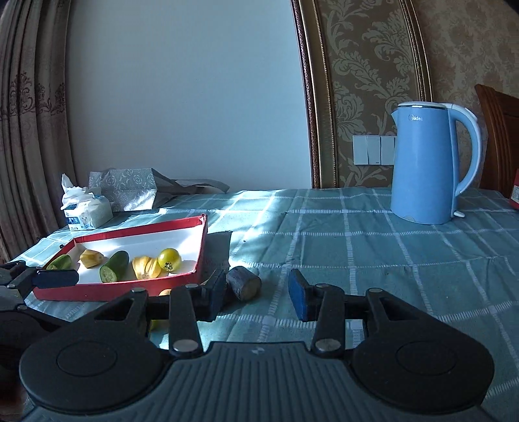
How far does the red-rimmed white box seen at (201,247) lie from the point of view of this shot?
35.4 centimetres

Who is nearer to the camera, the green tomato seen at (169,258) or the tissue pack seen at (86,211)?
the green tomato

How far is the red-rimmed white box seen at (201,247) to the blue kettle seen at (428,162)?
42.5 centimetres

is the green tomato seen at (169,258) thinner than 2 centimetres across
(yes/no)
no

